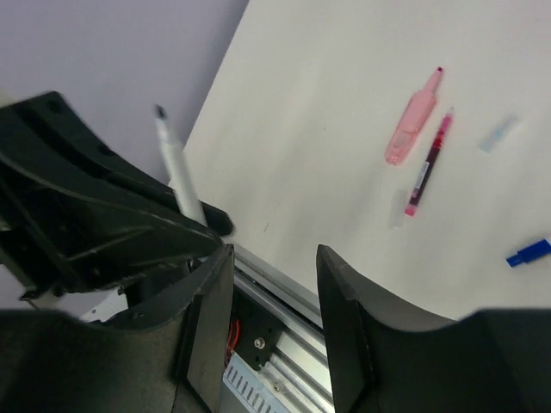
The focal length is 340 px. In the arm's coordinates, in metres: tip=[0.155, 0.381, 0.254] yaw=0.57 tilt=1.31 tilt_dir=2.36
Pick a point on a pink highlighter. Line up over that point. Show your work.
Pink highlighter: at (411, 120)
Where the gripper would land: (435, 297)
Offset right in the image ≈ 0.010 m (measured parallel to the ground, though from here the point appears left of the landing spot)
Offset up in the image ≈ 0.188 m
Image right, in the arm's axes = (cos(yaw), sin(yaw)) = (cos(0.57), sin(0.57)) = (0.842, 0.540)
Image up, in the arm's axes = (-sin(yaw), cos(yaw)) = (-0.540, 0.842)
Move = offset right × image right + offset up × image up = 0.010 × (0.842, 0.540) + 0.188 × (-0.540, 0.842) = (-0.093, 0.164) m
Target = tip + move = (0.155, 0.381) + (-0.093, 0.164) = (0.062, 0.545) m
Length of the move = √((-0.093)² + 0.164²) = 0.189 m
Lined up already (within 0.02 m)? 0.189 ≥ 0.02, so no
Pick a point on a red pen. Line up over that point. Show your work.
Red pen: at (427, 163)
Where the gripper would land: (435, 297)
Offset right in the image ≈ 0.016 m (measured parallel to the ground, though from here the point appears left of the landing spot)
Offset up in the image ≈ 0.133 m
Image right, in the arm's axes = (cos(yaw), sin(yaw)) = (cos(0.57), sin(0.57)) = (0.842, 0.540)
Image up, in the arm's axes = (-sin(yaw), cos(yaw)) = (-0.540, 0.842)
Move = offset right × image right + offset up × image up = 0.016 × (0.842, 0.540) + 0.133 × (-0.540, 0.842) = (-0.058, 0.121) m
Target = tip + move = (0.155, 0.381) + (-0.058, 0.121) = (0.097, 0.502) m
Length of the move = √((-0.058)² + 0.121²) = 0.134 m
Lined up already (within 0.02 m)? 0.134 ≥ 0.02, so no
